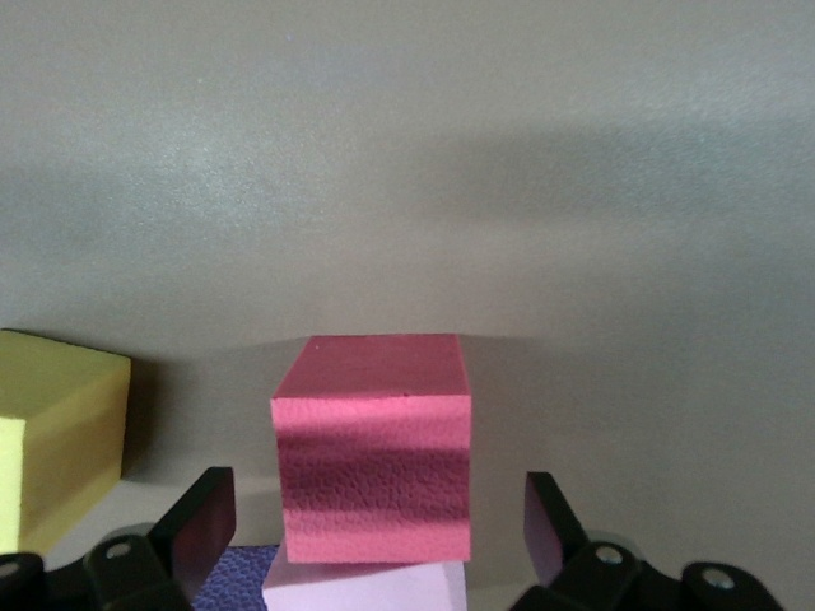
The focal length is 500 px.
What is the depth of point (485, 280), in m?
0.196
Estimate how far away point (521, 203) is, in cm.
18.8
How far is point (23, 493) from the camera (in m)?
0.163
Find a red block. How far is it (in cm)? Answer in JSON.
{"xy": [372, 446], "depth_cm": 15.3}
